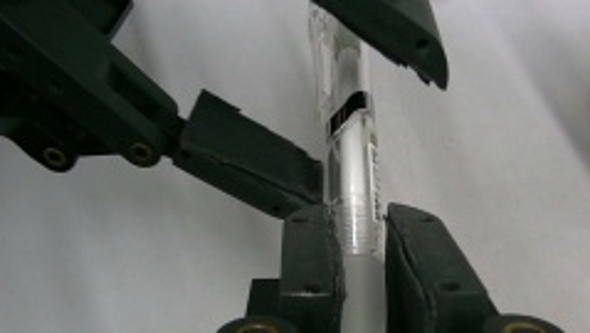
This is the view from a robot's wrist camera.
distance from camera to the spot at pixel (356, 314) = 8.7 cm.
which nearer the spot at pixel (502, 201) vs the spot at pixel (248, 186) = The spot at pixel (248, 186).
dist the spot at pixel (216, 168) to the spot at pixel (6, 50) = 5.2 cm.
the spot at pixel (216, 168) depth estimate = 13.4 cm.
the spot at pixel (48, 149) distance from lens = 13.6 cm.
